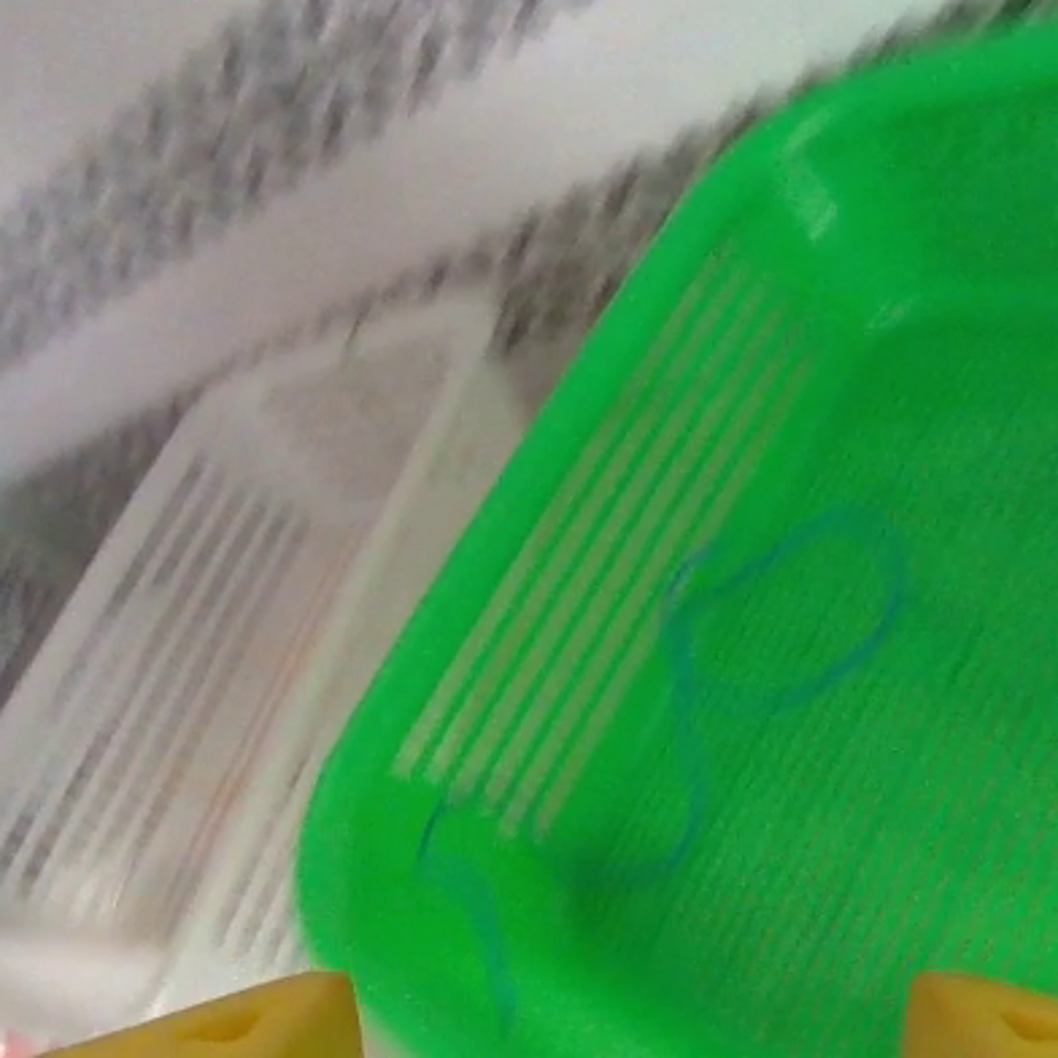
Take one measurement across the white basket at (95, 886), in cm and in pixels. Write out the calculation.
Real span ≈ 33.9 cm
Edges: (41, 1032), (463, 300)
Apparent span = √((463 − 41)² + (1032 − 300)²) = 845 px
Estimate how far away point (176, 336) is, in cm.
61.3
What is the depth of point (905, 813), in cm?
33.2
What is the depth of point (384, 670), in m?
0.370
